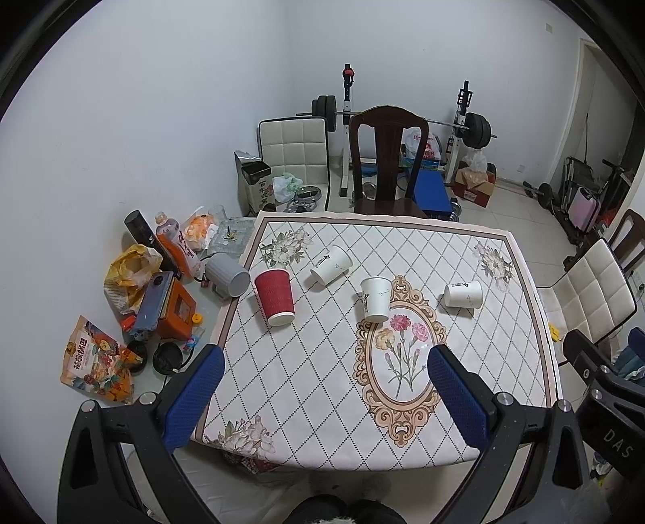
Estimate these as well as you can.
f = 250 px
From the image, the width of the red cup at (275,296) is estimated at 7.7 cm.
Between the patterned tablecloth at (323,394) and the grey mug, the one that lies farther from the camera is the grey mug.
At full length, the white cup at (331,265) measures close to 10.0 cm.
The true width of the white cup at (331,265) is 6.1 cm.
Along the camera's viewing axis, the dark wooden chair is 117.8 cm out.
The estimate for the length of the red cup at (275,296) is 12.6 cm.
